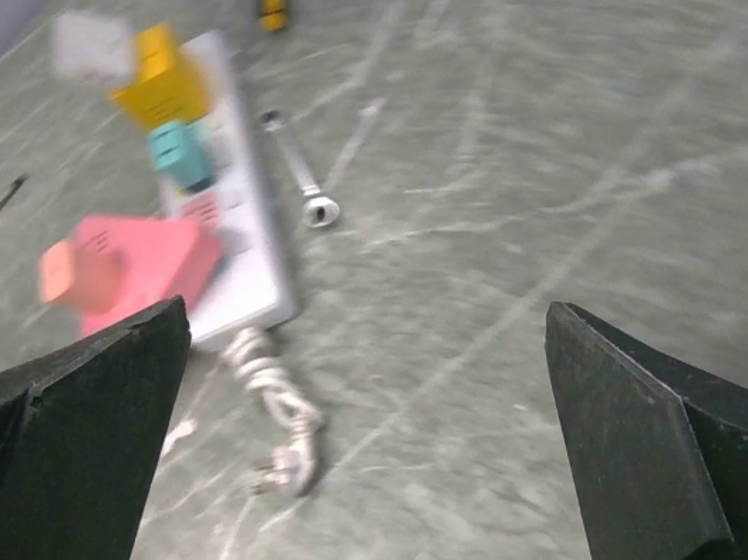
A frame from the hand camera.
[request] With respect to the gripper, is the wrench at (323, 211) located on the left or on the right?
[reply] left
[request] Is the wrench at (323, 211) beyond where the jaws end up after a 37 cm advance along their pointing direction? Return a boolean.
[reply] False
